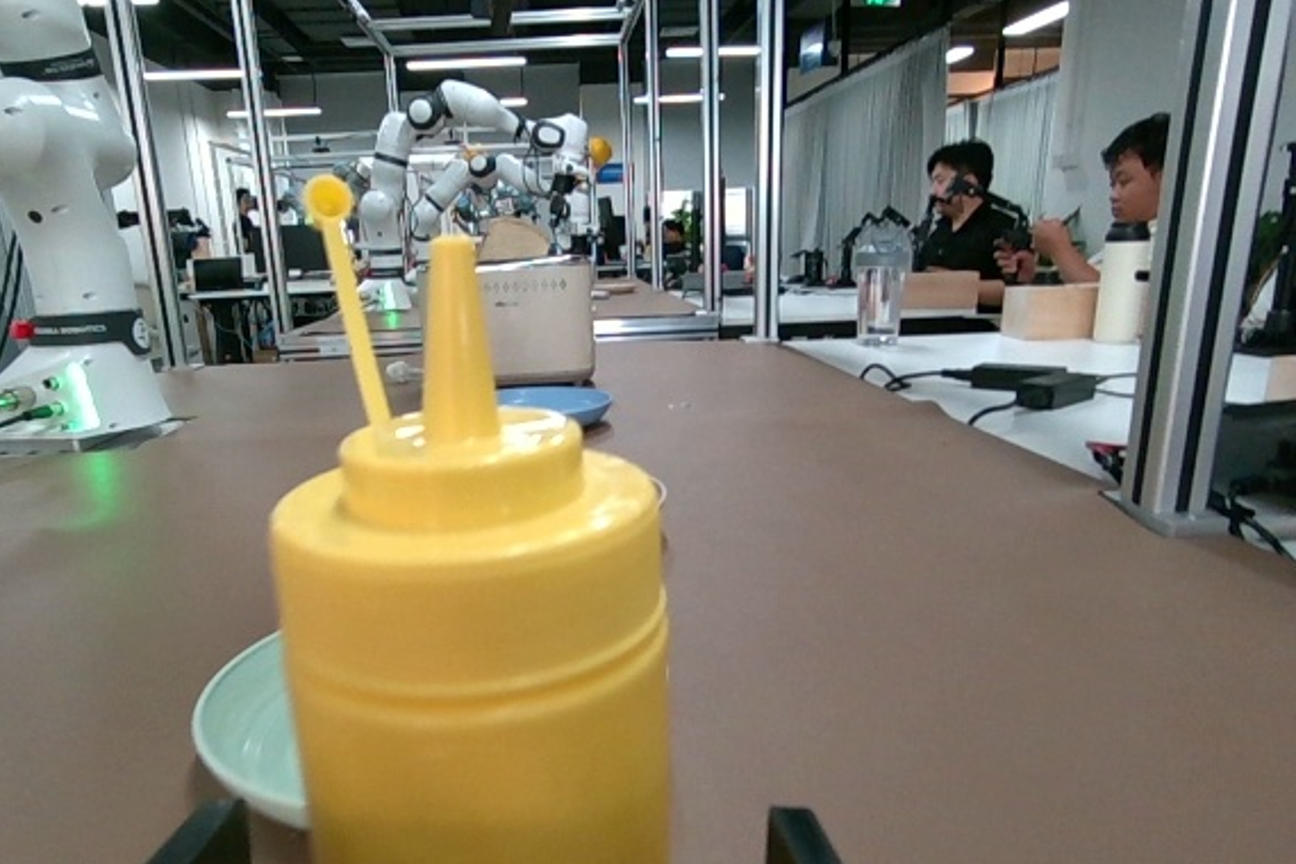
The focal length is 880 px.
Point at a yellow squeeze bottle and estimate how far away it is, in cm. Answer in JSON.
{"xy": [469, 590], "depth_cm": 11.3}
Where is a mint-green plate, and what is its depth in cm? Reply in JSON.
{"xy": [242, 726], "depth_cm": 36.6}
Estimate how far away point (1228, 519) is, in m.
0.594
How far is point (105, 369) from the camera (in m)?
1.028
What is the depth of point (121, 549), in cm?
64.5
